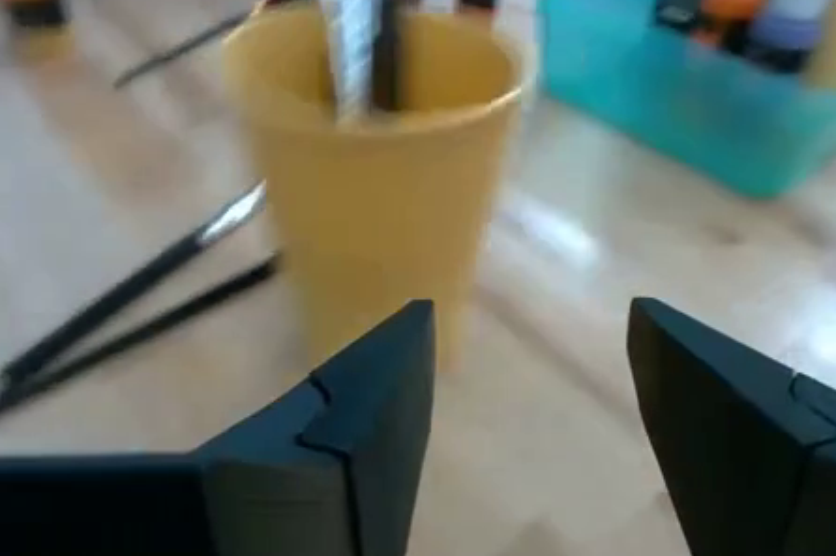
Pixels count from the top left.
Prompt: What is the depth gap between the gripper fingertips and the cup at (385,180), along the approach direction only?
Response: 0.050 m forward.

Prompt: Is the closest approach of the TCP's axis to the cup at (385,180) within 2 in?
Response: Yes

